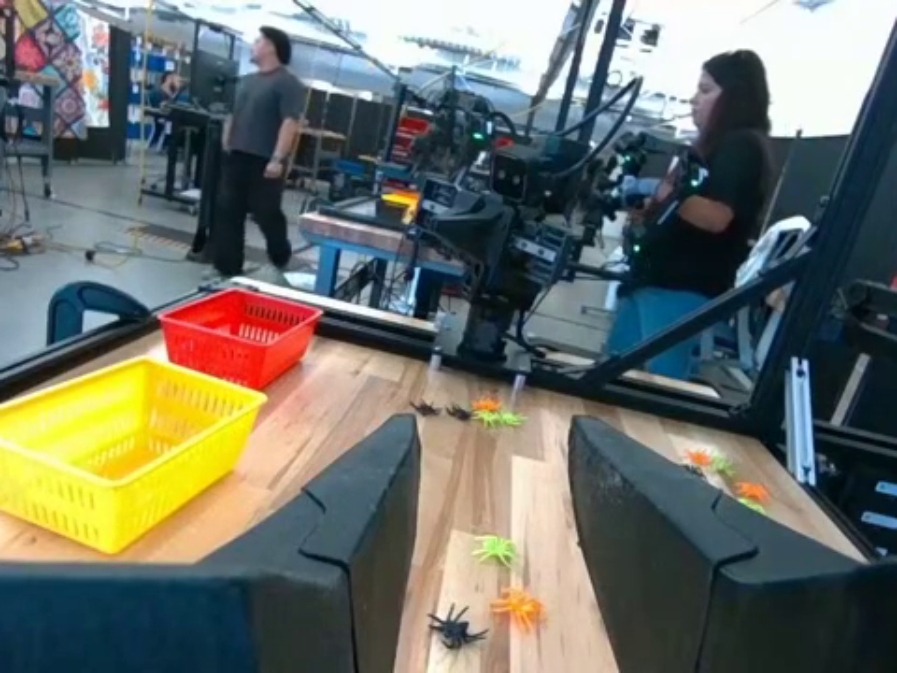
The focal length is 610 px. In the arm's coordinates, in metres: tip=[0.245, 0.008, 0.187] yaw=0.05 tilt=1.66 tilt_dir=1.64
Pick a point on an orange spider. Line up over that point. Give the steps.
Orange spider: at (518, 604)
Going straight down, the gripper lands: below the image
Error right in the image ~ 0.075 m
Error up in the image ~ 0.220 m
Image right, in the arm's axes = (cos(yaw), sin(yaw)) = (cos(0.05), sin(0.05)) = (0.999, 0.050)
Image up, in the arm's axes = (-sin(yaw), cos(yaw)) = (-0.050, 0.999)
Move = error right * image right + error up * image up = 0.075 * (0.999, 0.050) + 0.220 * (-0.050, 0.999) = (0.064, 0.224) m
Goal = tip + move = (0.245, 0.008) + (0.064, 0.224) = (0.309, 0.232) m
Distance to move = sqrt(0.064**2 + 0.224**2) = 0.233 m
Lined up to begin with (within 0.02 m)? 0.233 >= 0.02, so no
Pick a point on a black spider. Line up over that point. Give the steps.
Black spider: at (451, 627)
Going straight down, the gripper lands: below the image
Error right in the image ~ 0.033 m
Error up in the image ~ 0.192 m
Image right, in the arm's axes = (cos(yaw), sin(yaw)) = (cos(0.05), sin(0.05)) = (0.999, 0.050)
Image up, in the arm's axes = (-sin(yaw), cos(yaw)) = (-0.050, 0.999)
Move = error right * image right + error up * image up = 0.033 * (0.999, 0.050) + 0.192 * (-0.050, 0.999) = (0.023, 0.193) m
Goal = tip + move = (0.245, 0.008) + (0.023, 0.193) = (0.268, 0.201) m
Distance to move = sqrt(0.023**2 + 0.193**2) = 0.194 m
Lined up to begin with (within 0.02 m)? 0.194 >= 0.02, so no
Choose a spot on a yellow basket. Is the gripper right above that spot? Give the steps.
Yellow basket: at (101, 449)
Going straight down, the gripper lands: below the image
Error right in the image ~ -0.224 m
Error up in the image ~ 0.292 m
Image right, in the arm's axes = (cos(yaw), sin(yaw)) = (cos(0.05), sin(0.05)) = (0.999, 0.050)
Image up, in the arm's axes = (-sin(yaw), cos(yaw)) = (-0.050, 0.999)
Move = error right * image right + error up * image up = -0.224 * (0.999, 0.050) + 0.292 * (-0.050, 0.999) = (-0.238, 0.281) m
Goal = tip + move = (0.245, 0.008) + (-0.238, 0.281) = (0.007, 0.289) m
Distance to move = sqrt((-0.238)**2 + 0.281**2) = 0.368 m
Lined up (within 0.02 m)? 0.368 >= 0.02, so no
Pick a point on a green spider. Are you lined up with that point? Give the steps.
Green spider: at (498, 548)
Going straight down, the gripper lands: below the image
Error right in the image ~ 0.066 m
Error up in the image ~ 0.274 m
Image right, in the arm's axes = (cos(yaw), sin(yaw)) = (cos(0.05), sin(0.05)) = (0.999, 0.050)
Image up, in the arm's axes = (-sin(yaw), cos(yaw)) = (-0.050, 0.999)
Move = error right * image right + error up * image up = 0.066 * (0.999, 0.050) + 0.274 * (-0.050, 0.999) = (0.052, 0.277) m
Goal = tip + move = (0.245, 0.008) + (0.052, 0.277) = (0.297, 0.285) m
Distance to move = sqrt(0.052**2 + 0.277**2) = 0.282 m
Lined up (within 0.02 m)? 0.282 >= 0.02, so no
